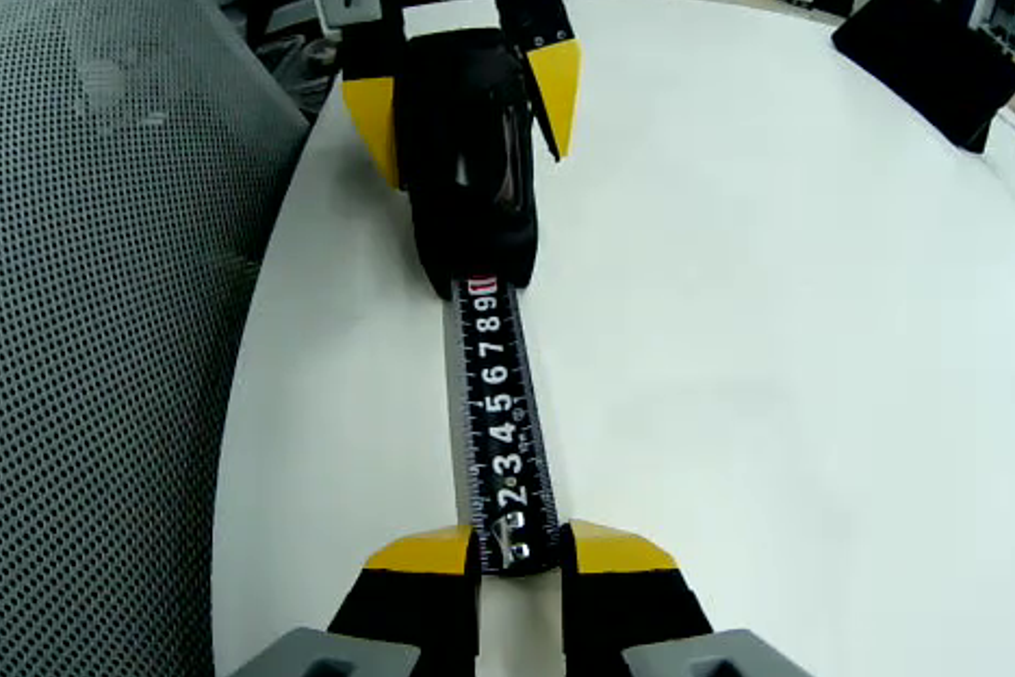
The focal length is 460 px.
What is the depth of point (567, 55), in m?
0.153
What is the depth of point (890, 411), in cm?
13.6
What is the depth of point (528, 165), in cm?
15.1
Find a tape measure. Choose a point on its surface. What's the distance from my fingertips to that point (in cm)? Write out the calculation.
Where the fingertips would meet: at (519, 524), depth ≈ 12.5 cm
Tape measure: at (506, 463), depth ≈ 12.9 cm
Ahead = object depth - fingertip depth = 12.9 - 12.5 = 0.4 cm
Right of the fingertips ≈ -0.4 cm
Down from the fingertips ≈ -1.9 cm
Straight-line distance = √(ahead² + right² + down²) = √(0.4² + (-0.4)² + (-1.9)²) = 2.0 cm
